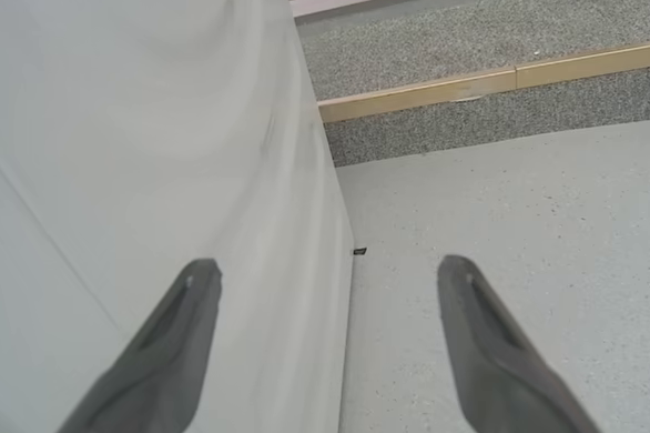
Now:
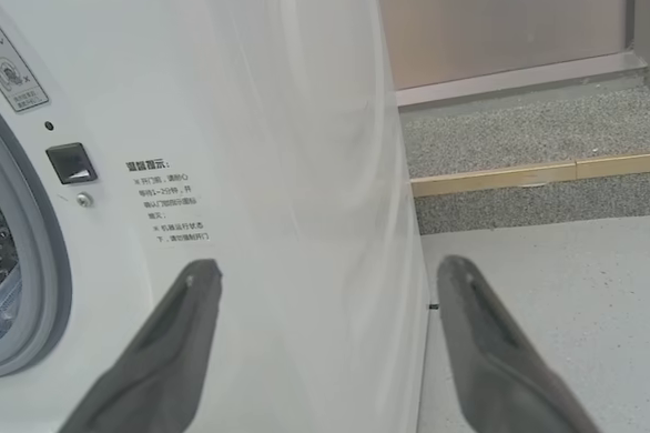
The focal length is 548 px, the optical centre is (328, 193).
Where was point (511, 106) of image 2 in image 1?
[441, 7]
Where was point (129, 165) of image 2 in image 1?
out of view
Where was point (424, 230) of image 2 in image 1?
[343, 160]
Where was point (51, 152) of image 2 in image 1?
out of view
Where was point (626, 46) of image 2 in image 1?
out of view
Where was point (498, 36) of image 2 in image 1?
out of view
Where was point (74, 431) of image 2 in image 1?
on the gripper
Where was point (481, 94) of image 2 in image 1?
out of view
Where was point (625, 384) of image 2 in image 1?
[580, 332]
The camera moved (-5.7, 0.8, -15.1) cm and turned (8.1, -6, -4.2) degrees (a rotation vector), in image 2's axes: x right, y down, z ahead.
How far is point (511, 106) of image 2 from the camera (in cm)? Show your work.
Match in image 1: (441, 7)
Lens distortion: small
With the camera's turn undone = (441, 7) rotated by (-8.1, 6, 4.2) degrees = (508, 97)
Parallax in y = 97 - 106 = -9 px, too small to triangulate
Depth by eye ≈ 112.9 cm
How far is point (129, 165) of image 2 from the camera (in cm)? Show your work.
Match in image 1: out of view, so can't triangulate
Depth by eye ≈ 26.8 cm
